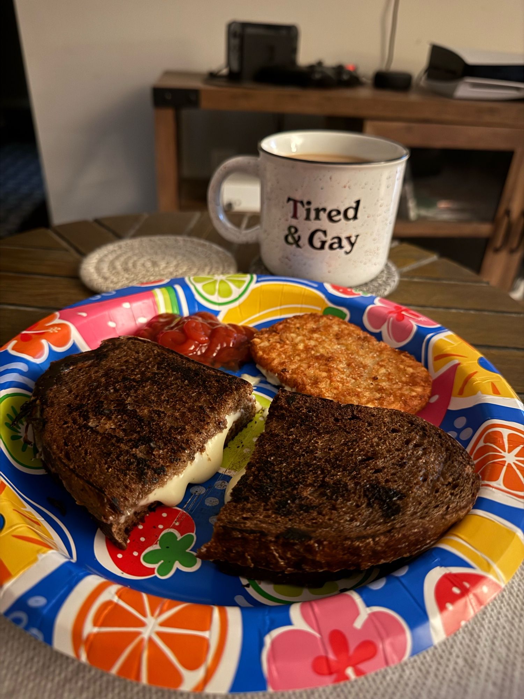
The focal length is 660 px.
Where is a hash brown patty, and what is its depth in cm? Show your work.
Location: (340, 363)
Endpoints: (255, 337), (429, 391)
Apparent span = √((429 − 255)² + (391 − 337)²) = 182 px
Physical span ≈ 9.3 cm
Distance = focal length × physical span / apparent span = 660 × 9.3 / 182 = 33.7 cm
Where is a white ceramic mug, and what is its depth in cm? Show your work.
Location: (319, 203)
Endpoints: (207, 204), (397, 203)
Apparent span = √((397 − 207)² + (204 − 203)²) = 190 px
Physical span ≈ 10.8 cm
Distance = focal length × physical span / apparent span = 660 × 10.8 / 190 = 37.5 cm
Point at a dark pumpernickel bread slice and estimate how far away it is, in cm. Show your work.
Location: (341, 489)
Endpoints: (217, 520), (471, 460)
Apparent span = √((471 − 217)² + (520 − 460)²) = 261 px
Physical span ≈ 10.4 cm
Distance = focal length × physical span / apparent span = 660 × 10.4 / 261 = 26.3 cm
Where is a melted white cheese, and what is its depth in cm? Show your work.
Location: (193, 469)
Endpoints: (139, 506), (240, 414)
Apparent span = √((240 − 139)² + (506 − 414)²) = 137 px
Physical span ≈ 5.9 cm
Distance = focal length × physical span / apparent span = 660 × 5.9 / 137 = 28.4 cm
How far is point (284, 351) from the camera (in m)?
0.345
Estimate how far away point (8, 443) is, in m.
0.285
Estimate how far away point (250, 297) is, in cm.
38.1
